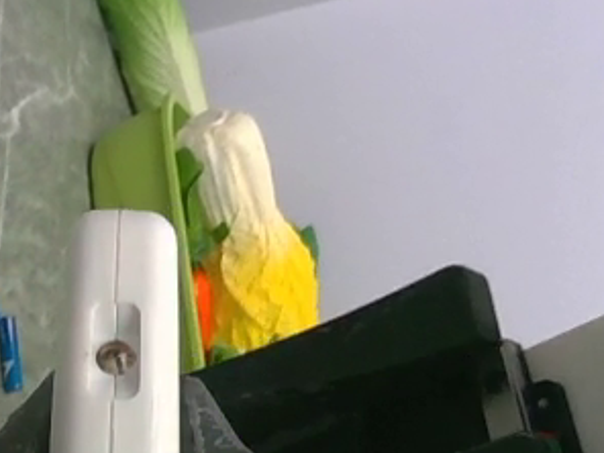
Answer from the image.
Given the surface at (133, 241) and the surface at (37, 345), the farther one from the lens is the surface at (37, 345).
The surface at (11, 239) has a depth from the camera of 19 in.
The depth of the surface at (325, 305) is 35 in.
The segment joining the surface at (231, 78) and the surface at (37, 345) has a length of 22 in.
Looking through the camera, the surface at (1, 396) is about 17 in away.
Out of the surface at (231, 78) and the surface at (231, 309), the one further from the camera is the surface at (231, 78).
